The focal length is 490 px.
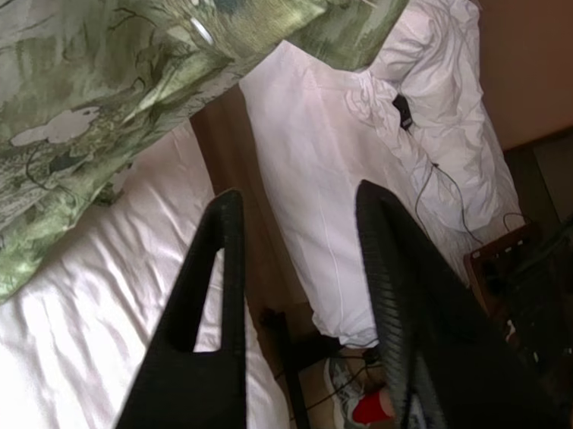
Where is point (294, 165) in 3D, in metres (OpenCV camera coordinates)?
(0.017, -0.136, 1.372)

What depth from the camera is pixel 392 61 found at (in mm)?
1319

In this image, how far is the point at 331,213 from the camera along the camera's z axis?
132.0 centimetres

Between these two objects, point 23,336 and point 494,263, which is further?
point 494,263

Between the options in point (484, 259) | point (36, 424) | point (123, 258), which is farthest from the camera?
point (484, 259)

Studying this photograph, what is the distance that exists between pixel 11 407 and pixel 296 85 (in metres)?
1.044

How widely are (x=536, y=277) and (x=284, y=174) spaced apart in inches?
27.79

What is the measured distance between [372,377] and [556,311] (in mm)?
743

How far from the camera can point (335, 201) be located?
131.0 centimetres

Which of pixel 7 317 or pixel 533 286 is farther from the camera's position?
pixel 533 286

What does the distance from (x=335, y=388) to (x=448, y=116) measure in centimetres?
97.8

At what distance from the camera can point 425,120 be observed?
1468 millimetres

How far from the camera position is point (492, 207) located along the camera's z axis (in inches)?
61.72

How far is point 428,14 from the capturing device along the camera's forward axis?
4.113 ft

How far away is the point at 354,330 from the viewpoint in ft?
4.429

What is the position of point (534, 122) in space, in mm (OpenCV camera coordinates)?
(1240, -463, 2544)

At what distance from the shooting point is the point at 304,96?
132.4 centimetres

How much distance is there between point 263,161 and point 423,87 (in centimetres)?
49.6

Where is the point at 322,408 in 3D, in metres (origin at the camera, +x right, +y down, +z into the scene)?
(0.118, 0.652, 1.642)

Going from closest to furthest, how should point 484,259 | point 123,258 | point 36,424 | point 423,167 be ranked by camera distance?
point 36,424
point 123,258
point 484,259
point 423,167

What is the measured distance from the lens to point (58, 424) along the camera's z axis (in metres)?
0.555

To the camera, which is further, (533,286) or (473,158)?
(473,158)

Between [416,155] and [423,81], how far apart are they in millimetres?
216
